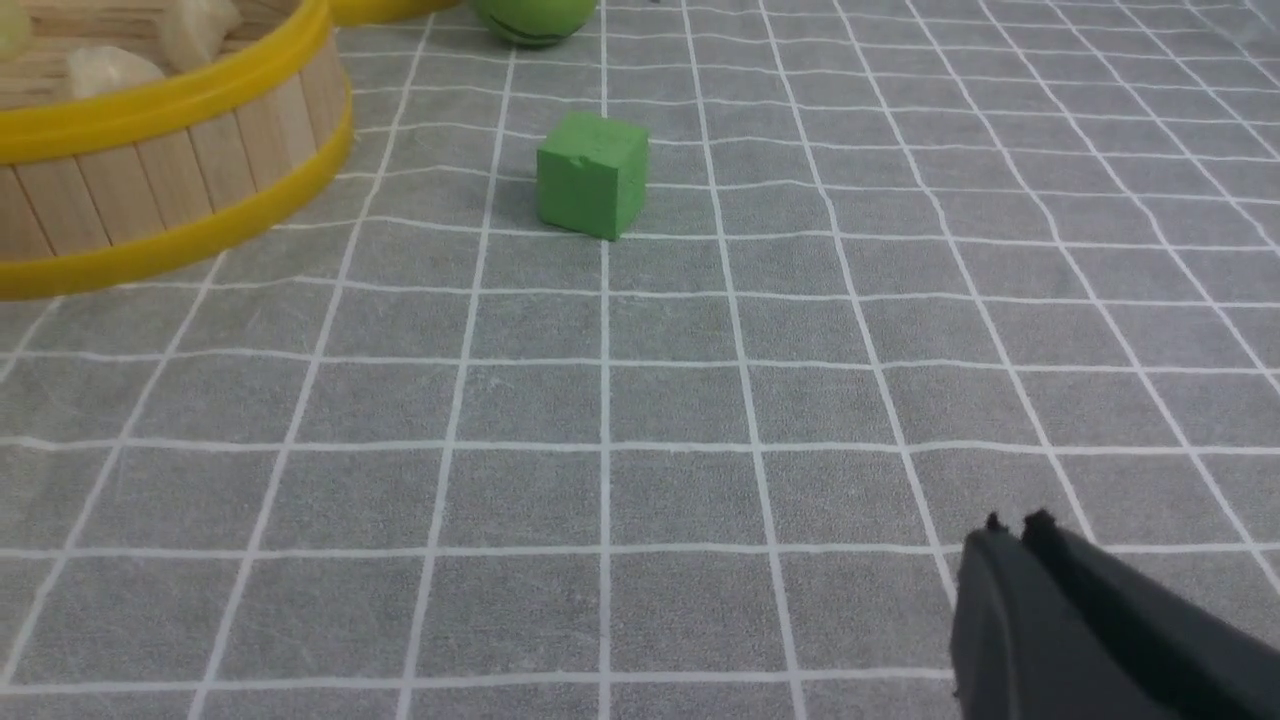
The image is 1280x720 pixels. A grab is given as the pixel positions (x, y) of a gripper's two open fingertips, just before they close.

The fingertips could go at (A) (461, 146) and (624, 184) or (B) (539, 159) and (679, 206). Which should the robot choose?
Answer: B

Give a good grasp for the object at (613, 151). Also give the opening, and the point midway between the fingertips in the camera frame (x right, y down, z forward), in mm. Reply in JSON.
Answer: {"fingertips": [[531, 179], [659, 212]], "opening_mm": 57, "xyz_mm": [-27, -75, 375]}

